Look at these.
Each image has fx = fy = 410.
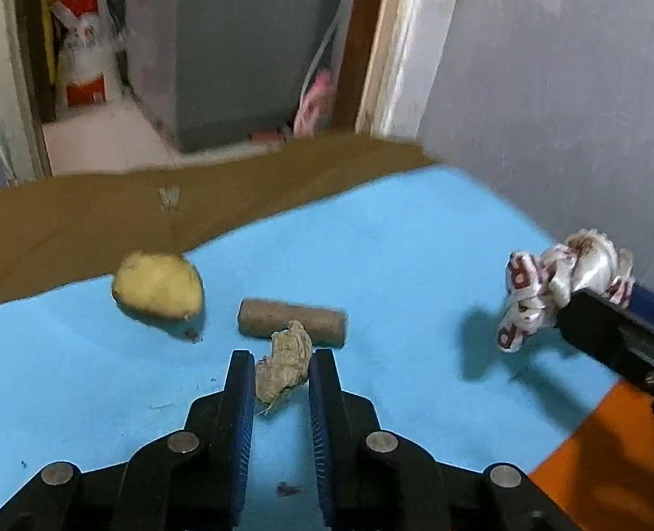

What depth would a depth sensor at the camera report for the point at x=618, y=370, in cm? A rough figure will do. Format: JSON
{"estimate_cm": 10}
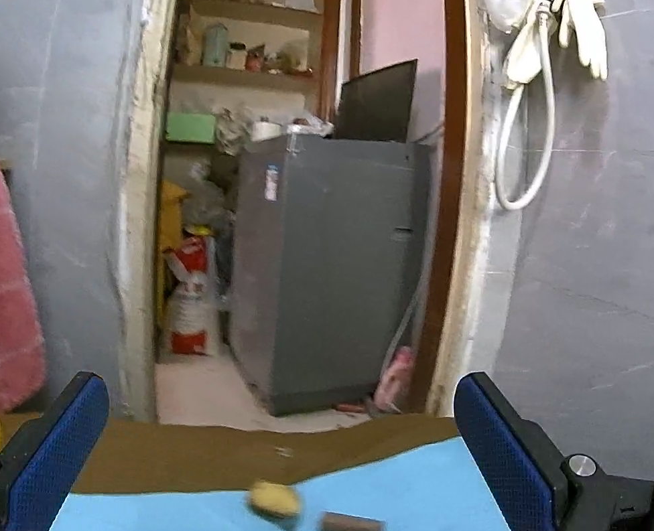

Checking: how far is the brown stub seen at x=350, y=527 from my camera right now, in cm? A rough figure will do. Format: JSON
{"estimate_cm": 22}
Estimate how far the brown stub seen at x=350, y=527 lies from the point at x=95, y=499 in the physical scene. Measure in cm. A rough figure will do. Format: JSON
{"estimate_cm": 17}
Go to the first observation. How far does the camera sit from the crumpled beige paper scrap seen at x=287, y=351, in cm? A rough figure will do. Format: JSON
{"estimate_cm": 12}
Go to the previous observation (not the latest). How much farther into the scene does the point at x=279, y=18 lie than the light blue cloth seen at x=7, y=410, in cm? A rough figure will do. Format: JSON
{"estimate_cm": 83}
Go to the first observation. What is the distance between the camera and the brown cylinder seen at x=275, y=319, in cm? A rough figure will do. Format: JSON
{"estimate_cm": 14}
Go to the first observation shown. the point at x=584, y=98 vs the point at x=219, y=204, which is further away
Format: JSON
{"estimate": "point at x=584, y=98"}
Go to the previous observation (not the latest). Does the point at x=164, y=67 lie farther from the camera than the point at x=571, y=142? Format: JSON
{"estimate": true}
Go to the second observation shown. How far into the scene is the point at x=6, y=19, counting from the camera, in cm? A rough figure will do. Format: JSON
{"estimate_cm": 45}
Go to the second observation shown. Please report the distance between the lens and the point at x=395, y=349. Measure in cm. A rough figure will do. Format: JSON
{"estimate_cm": 129}
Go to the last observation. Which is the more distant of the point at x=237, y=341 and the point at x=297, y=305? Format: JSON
{"estimate": "point at x=237, y=341"}
